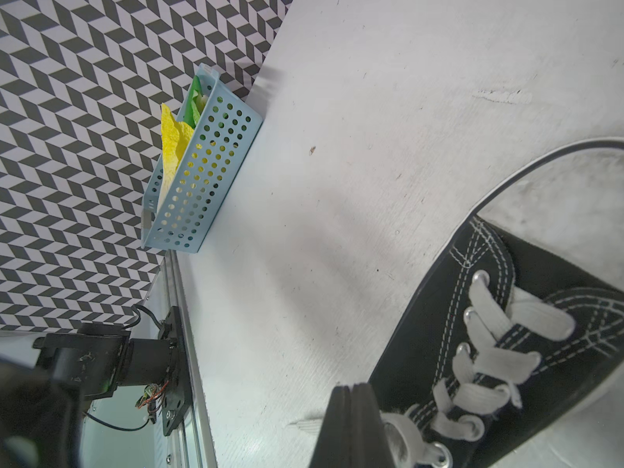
Right now, the pale blue perforated basket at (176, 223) is 42.2 cm from the gripper tips.
For the TCP to aim directly at the sneaker, the required in-plane correction is 12.1 cm to the right and 4.4 cm up.
The distance from the camera to the sneaker is 11.8 cm.
